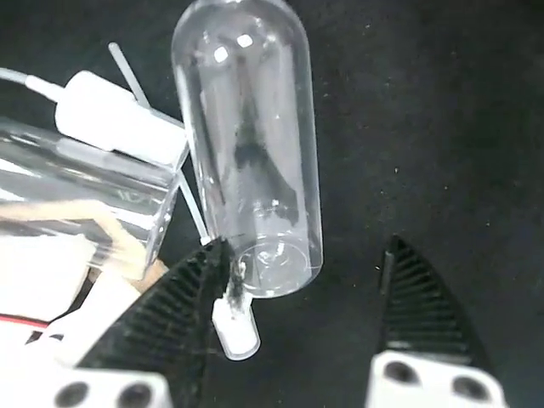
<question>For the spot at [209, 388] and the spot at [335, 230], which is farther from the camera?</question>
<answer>The spot at [209, 388], it's more distant.</answer>
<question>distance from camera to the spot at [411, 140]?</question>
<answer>Its depth is about 151 mm.</answer>
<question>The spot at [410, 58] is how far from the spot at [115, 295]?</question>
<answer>Roughly 138 mm.</answer>
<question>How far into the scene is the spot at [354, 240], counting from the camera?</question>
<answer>That's 170 mm.</answer>
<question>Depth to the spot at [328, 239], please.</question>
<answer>Estimated at 170 mm.</answer>
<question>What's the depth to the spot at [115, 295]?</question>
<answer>The depth is 143 mm.</answer>
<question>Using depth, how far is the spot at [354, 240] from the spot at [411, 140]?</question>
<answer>49 mm</answer>
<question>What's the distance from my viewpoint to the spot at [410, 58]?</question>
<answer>Approximately 138 mm.</answer>
